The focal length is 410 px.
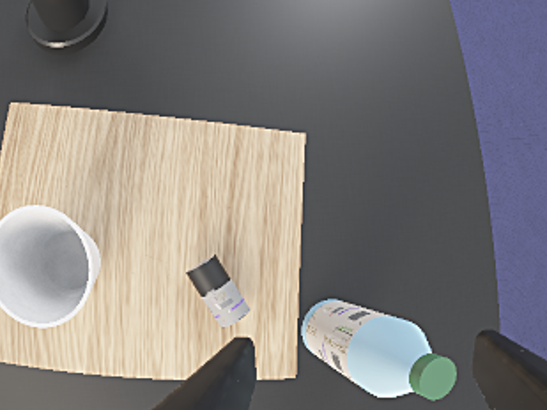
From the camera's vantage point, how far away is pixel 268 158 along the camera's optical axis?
16.58 inches

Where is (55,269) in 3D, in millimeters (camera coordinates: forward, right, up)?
(357, -208, -63)

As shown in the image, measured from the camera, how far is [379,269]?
44.2 centimetres

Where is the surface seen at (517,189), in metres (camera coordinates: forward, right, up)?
(1.579, 1.055, 0.055)

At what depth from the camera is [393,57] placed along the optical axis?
472 mm

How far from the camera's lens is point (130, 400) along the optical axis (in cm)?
36.6

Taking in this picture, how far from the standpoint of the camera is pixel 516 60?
1.66 m

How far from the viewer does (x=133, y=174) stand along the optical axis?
38.7cm

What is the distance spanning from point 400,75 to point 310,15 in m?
0.13

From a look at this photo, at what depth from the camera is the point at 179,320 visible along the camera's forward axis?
0.39 meters

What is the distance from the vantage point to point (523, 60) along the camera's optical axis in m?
1.67
